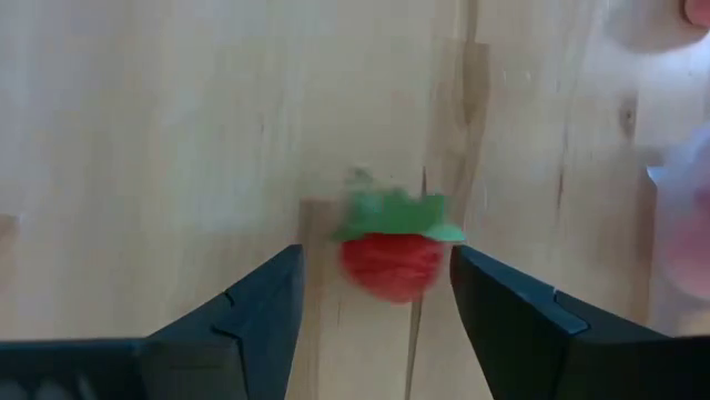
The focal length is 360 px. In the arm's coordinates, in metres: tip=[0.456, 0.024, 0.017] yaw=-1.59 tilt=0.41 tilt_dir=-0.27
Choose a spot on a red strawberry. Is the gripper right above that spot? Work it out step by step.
Red strawberry: at (391, 255)
Going straight down, the gripper lands at: (383, 256)
Offset right in the image ≈ 0.003 m
Offset up in the image ≈ 0.001 m
Image right, in the arm's axes = (cos(yaw), sin(yaw)) = (cos(-1.59), sin(-1.59)) = (-0.019, -1.000)
Image up, in the arm's axes = (-sin(yaw), cos(yaw)) = (1.000, -0.019)
Move = offset right * image right + offset up * image up = 0.003 * (-0.019, -1.000) + 0.001 * (1.000, -0.019) = (0.001, -0.003) m
Goal = tip + move = (0.456, 0.024) + (0.001, -0.003) = (0.457, 0.021) m
Length of the move = sqrt(0.001^2 + (-0.003)^2) = 0.003 m
Lined up (within 0.02 m)? 0.003 < 0.02, so yes
